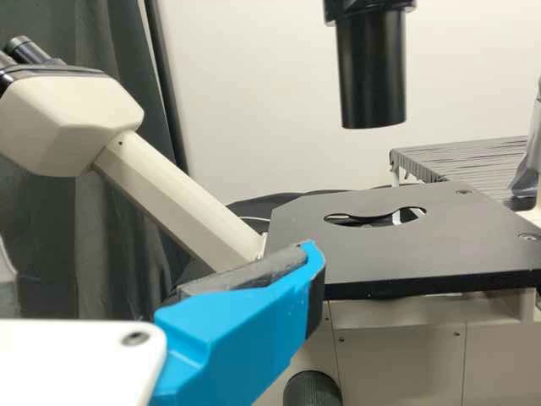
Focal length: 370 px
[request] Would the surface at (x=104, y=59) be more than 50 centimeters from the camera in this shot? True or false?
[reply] True.
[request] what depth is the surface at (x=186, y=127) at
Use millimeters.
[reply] Around 1310 millimeters.
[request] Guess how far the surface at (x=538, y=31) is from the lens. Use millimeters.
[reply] Around 1044 millimeters.
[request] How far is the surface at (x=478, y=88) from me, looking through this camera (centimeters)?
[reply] Around 112.3 centimeters.
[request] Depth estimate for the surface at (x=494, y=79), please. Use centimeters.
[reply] Around 110.7 centimeters.
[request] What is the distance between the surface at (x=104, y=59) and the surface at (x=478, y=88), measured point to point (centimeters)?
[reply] Around 109.8 centimeters.
